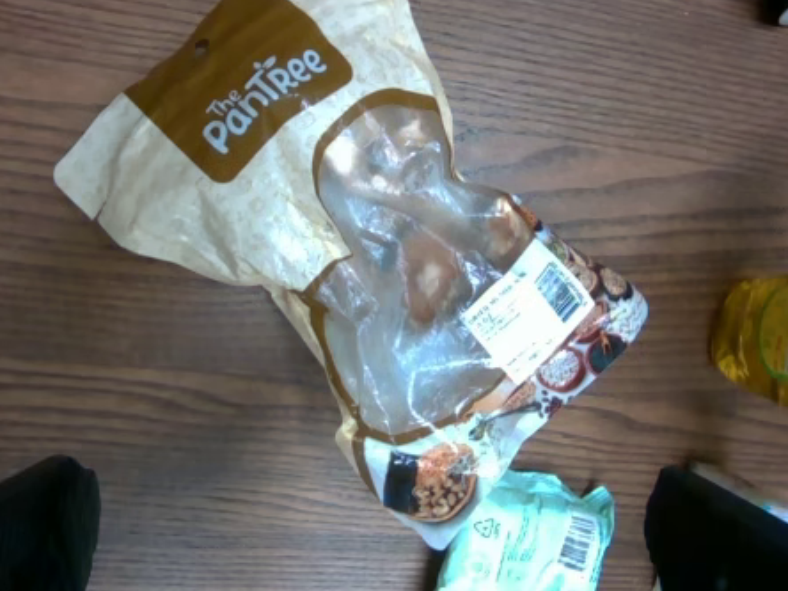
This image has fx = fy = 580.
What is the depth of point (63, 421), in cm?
24.2
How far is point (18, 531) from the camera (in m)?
0.078
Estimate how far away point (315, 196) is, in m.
0.211
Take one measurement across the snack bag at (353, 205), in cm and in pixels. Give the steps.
Physical size ≈ 20.9 cm
Edge pixels: (187, 43), (558, 405)
Apparent size = √((558 − 187)² + (405 − 43)²) = 518 px
